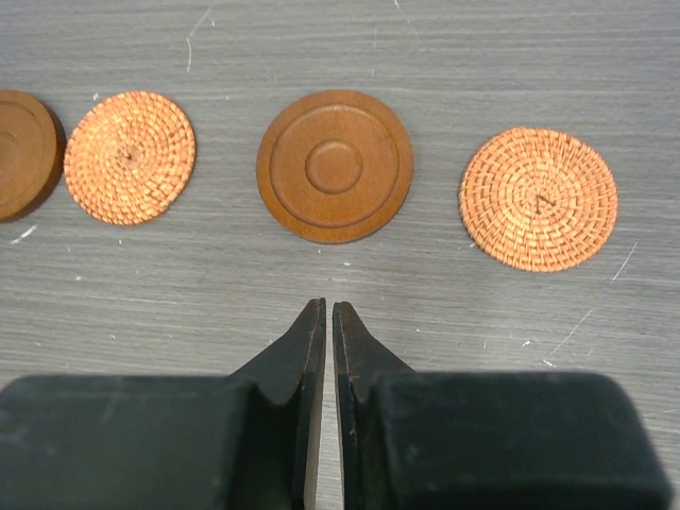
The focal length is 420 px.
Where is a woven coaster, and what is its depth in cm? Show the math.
Location: (131, 149)
Edge pixels: (99, 218), (160, 95)
Span in the image = sqrt((160 - 99)^2 + (218 - 95)^2) = 137 px
Physical span ≈ 10.5 cm
Depth = focal length * physical span / span in the image = 420 * 10.5 / 137 = 32.2 cm
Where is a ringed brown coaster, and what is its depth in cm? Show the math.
Location: (539, 202)
Edge pixels: (462, 181), (616, 219)
Span in the image = sqrt((616 - 462)^2 + (219 - 181)^2) = 159 px
Physical span ≈ 9.9 cm
Depth = focal length * physical span / span in the image = 420 * 9.9 / 159 = 26.2 cm
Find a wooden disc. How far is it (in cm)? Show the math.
Location: (32, 133)
Edge pixels: (32, 96), (32, 210)
Span in the image = 210 - 96 = 114 px
Physical span ≈ 9.2 cm
Depth = focal length * physical span / span in the image = 420 * 9.2 / 114 = 33.9 cm
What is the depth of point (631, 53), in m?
0.282
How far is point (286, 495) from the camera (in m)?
0.068
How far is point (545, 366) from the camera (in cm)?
26.2
